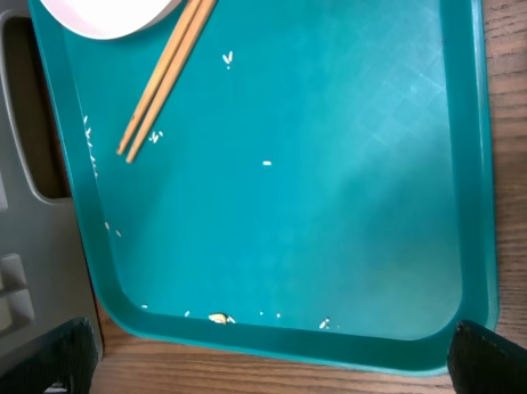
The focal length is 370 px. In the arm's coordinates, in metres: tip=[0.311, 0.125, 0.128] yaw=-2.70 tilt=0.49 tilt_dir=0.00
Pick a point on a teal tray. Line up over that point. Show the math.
Teal tray: at (340, 234)
Going straight down, the gripper lands at: (372, 217)
Gap right in the image ≈ -0.018 m
Gap up in the image ≈ -0.012 m
Image right, in the arm's axes = (cos(yaw), sin(yaw)) = (cos(-2.70), sin(-2.70)) = (-0.904, -0.427)
Image up, in the arm's axes = (-sin(yaw), cos(yaw)) = (0.427, -0.904)
Move = gap right × image right + gap up × image up = -0.018 × (-0.904, -0.427) + (-0.012) × (0.427, -0.904) = (0.011, 0.019) m
Target = tip + move = (0.311, 0.125) + (0.011, 0.019) = (0.322, 0.144) m
Distance to move = √(0.011² + 0.019²) = 0.022 m
Lined up before the move (within 0.02 m)? 0.022 ≥ 0.02, so no
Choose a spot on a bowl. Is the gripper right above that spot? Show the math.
Bowl: at (99, 18)
Going straight down, the gripper lands at: (372, 217)
Gap right in the image ≈ -0.195 m
Gap up in the image ≈ 0.123 m
Image right, in the arm's axes = (cos(yaw), sin(yaw)) = (cos(-2.70), sin(-2.70)) = (-0.904, -0.427)
Image up, in the arm's axes = (-sin(yaw), cos(yaw)) = (0.427, -0.904)
Move = gap right × image right + gap up × image up = -0.195 × (-0.904, -0.427) + 0.123 × (0.427, -0.904) = (0.229, -0.028) m
Target = tip + move = (0.311, 0.125) + (0.229, -0.028) = (0.540, 0.097) m
Distance to move = √(0.229² + (-0.028)²) = 0.231 m
Lined up (within 0.02 m)? 0.231 ≥ 0.02, so no
